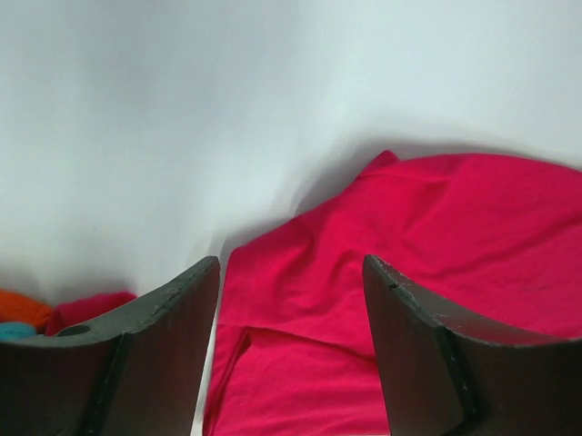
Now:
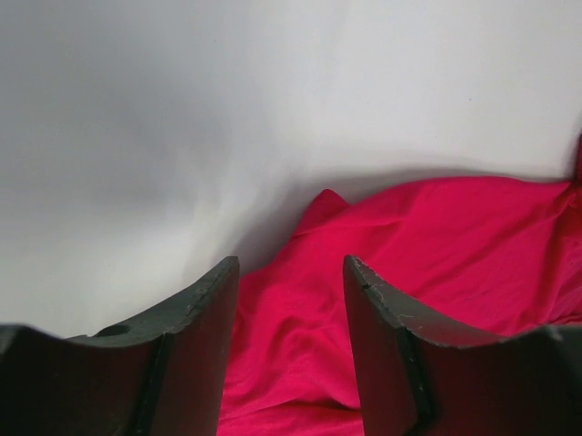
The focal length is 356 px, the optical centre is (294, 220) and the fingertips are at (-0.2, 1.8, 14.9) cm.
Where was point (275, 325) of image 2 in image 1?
[337, 253]
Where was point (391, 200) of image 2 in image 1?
[440, 167]
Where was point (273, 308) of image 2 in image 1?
[336, 235]
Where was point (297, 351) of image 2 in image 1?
[353, 284]
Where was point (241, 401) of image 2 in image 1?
[304, 312]
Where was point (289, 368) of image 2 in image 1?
[346, 298]
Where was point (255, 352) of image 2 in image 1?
[319, 271]
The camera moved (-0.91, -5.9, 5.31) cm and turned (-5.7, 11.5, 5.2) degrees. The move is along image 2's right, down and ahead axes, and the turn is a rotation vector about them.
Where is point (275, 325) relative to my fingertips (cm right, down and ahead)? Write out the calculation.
Same point in image 1: (337, 253)
Lens distortion: small
With the camera's turn undone = (337, 253) rotated by (5.7, -11.5, -5.2) degrees = (266, 217)
Disparity in y = 217 − 325 = -108 px
Pixels from centre = 217 − 220 = -3 px
Depth = (focal length × move down − pixels from centre × move ahead) ÷ disparity = (356 × (-5.9) − (-3) × 5.31) ÷ (-108) = (-2100.4 − (-15.93)) ÷ (-108) = -2084.47 ÷ (-108) = 19.3 cm
Right of the camera = (x − centre x) × depth ÷ focal length = (275 − 294) × 19.3 ÷ 356 = -1.0 cm
Down from the camera = (y − centre y) × depth ÷ focal length = (325 − 220) × 19.3 ÷ 356 = 5.7 cm
From the fingertips = (right, down, depth) − fingertips = (-1.0, 5.7, 19.3) − (-0.2, 1.8, 14.9) = (-0.8, 3.9, 4.4) cm
Would the fingertips close on that exact spot? no
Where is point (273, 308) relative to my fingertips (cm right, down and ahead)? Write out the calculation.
Same point in image 1: (336, 235)
Lens distortion: small
With the camera's turn undone = (336, 235) rotated by (5.7, -11.5, -5.2) degrees = (264, 199)
Disparity in y = 199 − 308 = -109 px
Pixels from centre = 199 − 220 = -21 px
Depth = (focal length × move down − pixels from centre × move ahead) ÷ disparity = (356 × (-5.9) − (-21) × 5.31) ÷ (-109) = (-2100.4 − (-111.51)) ÷ (-109) = -1988.89 ÷ (-109) = 18.2 cm
Right of the camera = (x − centre x) × depth ÷ focal length = (273 − 294) × 18.2 ÷ 356 = -1.1 cm
Down from the camera = (y − centre y) × depth ÷ focal length = (308 − 220) × 18.2 ÷ 356 = 4.5 cm
From the fingertips = (right, down, depth) − fingertips = (-1.1, 4.5, 18.2) − (-0.2, 1.8, 14.9) = (-0.9, 2.7, 3.3) cm
Would the fingertips close on that exact spot? no
